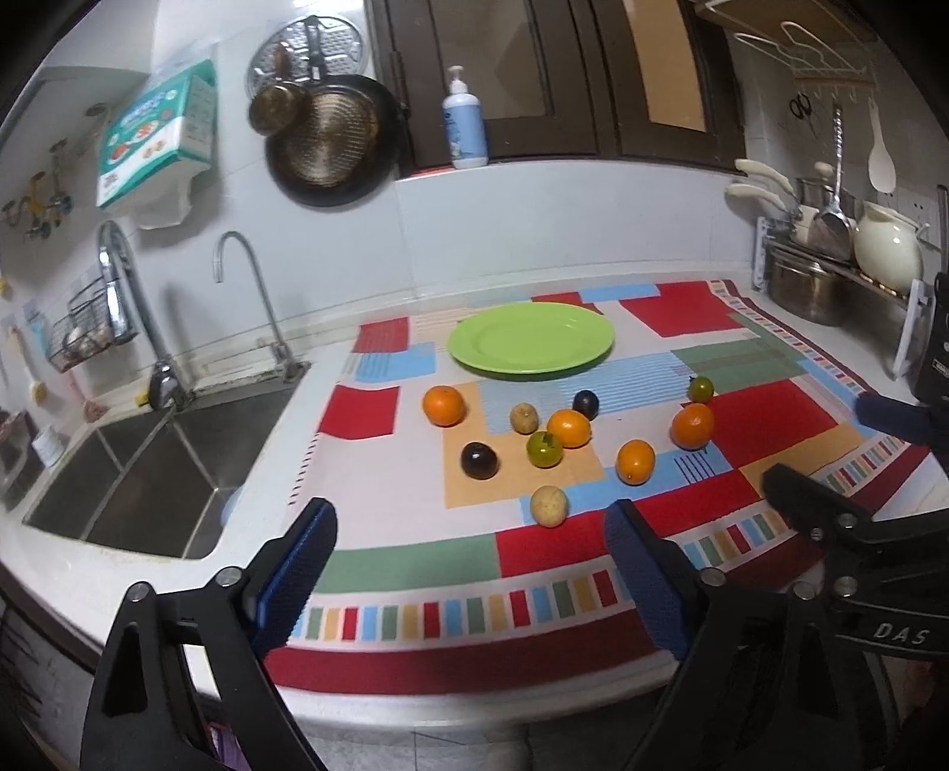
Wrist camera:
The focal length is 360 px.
Does the dark purple fruit at x=479, y=461 fit in 10 mm of space side to side? Write 1 for yes and 0 for no.
0
Can you tell how far the dark purple fruit at x=479, y=461 is from the camera?
277 mm
Could you check which is nearer to the camera, the colourful patchwork cloth at x=443, y=590 or the green plate at x=519, y=338?
The colourful patchwork cloth
